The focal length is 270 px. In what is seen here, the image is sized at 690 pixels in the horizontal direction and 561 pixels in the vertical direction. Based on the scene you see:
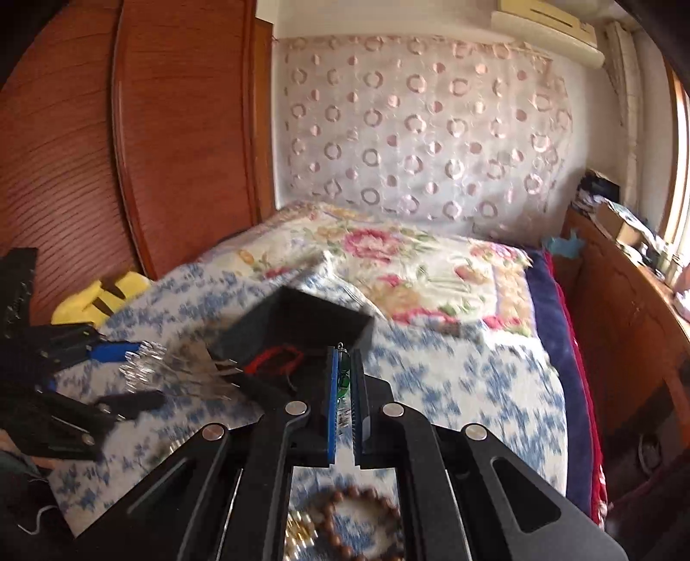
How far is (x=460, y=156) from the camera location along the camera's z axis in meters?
1.610

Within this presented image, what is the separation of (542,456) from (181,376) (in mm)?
416

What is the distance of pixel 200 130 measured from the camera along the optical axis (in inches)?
33.53

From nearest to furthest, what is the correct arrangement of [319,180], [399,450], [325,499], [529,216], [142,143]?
[399,450] → [325,499] → [142,143] → [529,216] → [319,180]

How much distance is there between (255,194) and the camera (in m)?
1.331

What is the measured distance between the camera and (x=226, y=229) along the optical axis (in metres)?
1.199

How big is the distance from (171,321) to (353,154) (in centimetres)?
194.8

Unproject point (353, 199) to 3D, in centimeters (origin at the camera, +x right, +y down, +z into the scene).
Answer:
(8.4, -75.4, 211.0)

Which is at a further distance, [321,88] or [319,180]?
[319,180]

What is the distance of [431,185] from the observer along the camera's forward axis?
1819 millimetres

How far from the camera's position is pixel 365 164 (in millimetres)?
1911

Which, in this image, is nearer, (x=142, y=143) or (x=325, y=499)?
(x=325, y=499)

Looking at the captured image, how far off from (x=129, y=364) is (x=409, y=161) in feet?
6.670

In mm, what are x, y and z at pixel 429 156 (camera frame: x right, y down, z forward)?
(631, -983, 1702)

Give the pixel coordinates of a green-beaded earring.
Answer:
(344,382)

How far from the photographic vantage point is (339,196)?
7.029 feet

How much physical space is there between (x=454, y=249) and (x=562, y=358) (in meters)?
0.707

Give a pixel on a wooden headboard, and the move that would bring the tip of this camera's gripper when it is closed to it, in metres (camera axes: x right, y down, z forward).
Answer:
(151,151), offset (-0.696, -0.542, 0.544)

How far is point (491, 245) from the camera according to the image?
118.4 centimetres

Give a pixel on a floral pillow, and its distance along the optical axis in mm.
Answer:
(388, 267), 1010 mm
